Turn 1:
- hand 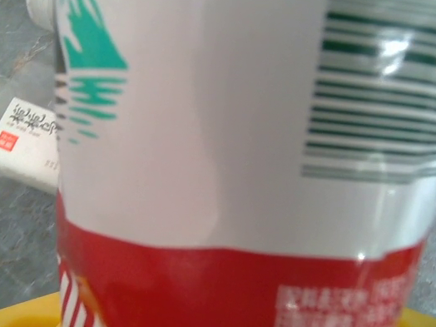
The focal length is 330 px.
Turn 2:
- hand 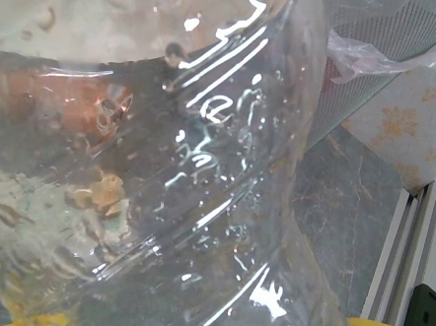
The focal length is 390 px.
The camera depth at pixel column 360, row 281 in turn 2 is 42 centimetres.
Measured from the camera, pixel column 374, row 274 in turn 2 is 44 centimetres away.
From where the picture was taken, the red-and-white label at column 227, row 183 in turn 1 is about 5 centimetres away.
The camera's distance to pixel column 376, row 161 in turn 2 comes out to 58 centimetres.
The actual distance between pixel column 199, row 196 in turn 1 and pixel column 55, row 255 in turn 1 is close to 18 centimetres.
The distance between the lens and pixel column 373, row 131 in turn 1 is 5 centimetres.
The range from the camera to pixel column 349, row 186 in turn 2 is 51 centimetres.
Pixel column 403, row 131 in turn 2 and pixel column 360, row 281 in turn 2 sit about 28 centimetres from each other.
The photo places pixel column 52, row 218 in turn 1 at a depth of 20 centimetres.
